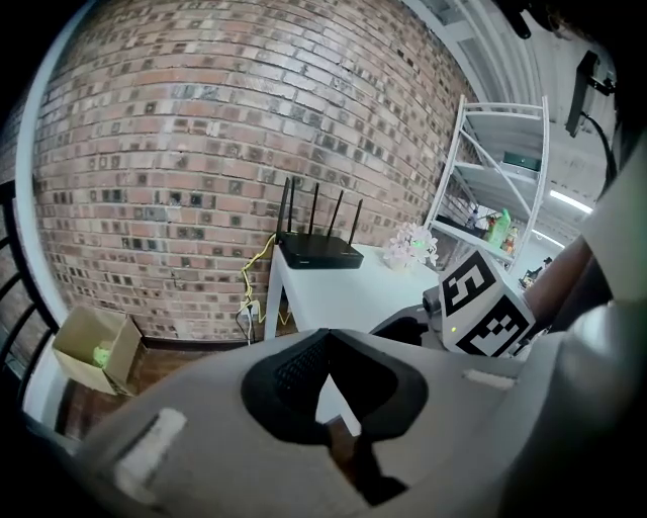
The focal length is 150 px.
> How far does the point at (211, 230) sit from the point at (277, 316)?
Options: 0.104 m | 0.498 m | 0.295 m | 0.175 m
0.498 m
> Pick the nearer of the point at (275, 322) and the point at (447, 192).
Options: the point at (447, 192) | the point at (275, 322)
the point at (275, 322)
> what depth is the point at (194, 321) at
Options: 0.595 m | 1.855 m | 1.051 m
0.595 m
> What's the distance to the point at (207, 193) from the camera position?
Options: 0.423 m | 0.277 m
0.423 m
> Which is at less depth: the point at (337, 300) or the point at (277, 316)?
Options: the point at (337, 300) | the point at (277, 316)
the point at (337, 300)
> Estimate the camera's range to the point at (211, 230).
Options: 0.898 m | 0.480 m
0.480 m
